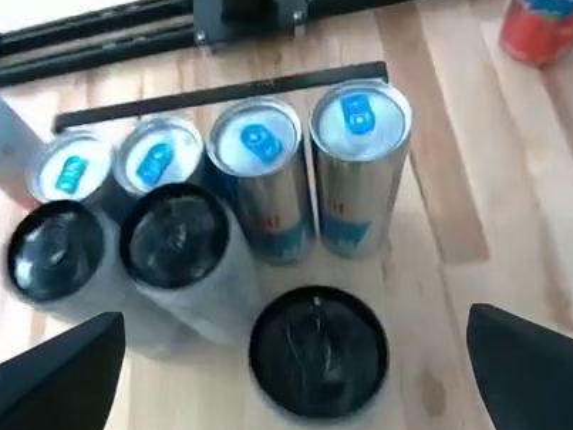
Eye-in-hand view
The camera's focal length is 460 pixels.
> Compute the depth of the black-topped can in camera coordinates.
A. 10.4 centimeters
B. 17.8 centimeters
B.
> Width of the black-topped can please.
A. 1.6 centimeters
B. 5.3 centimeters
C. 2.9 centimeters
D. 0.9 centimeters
B.
